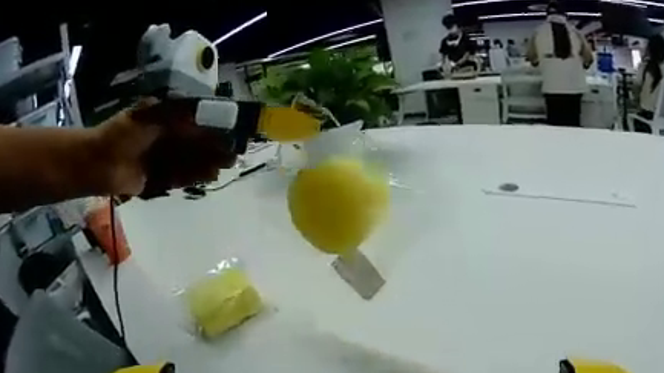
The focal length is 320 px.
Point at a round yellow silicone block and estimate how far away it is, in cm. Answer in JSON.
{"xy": [339, 200], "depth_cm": 23.4}
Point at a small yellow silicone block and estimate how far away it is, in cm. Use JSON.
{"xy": [223, 300], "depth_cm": 36.2}
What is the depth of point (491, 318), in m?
0.310
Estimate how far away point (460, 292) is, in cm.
35.6
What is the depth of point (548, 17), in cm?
194.8
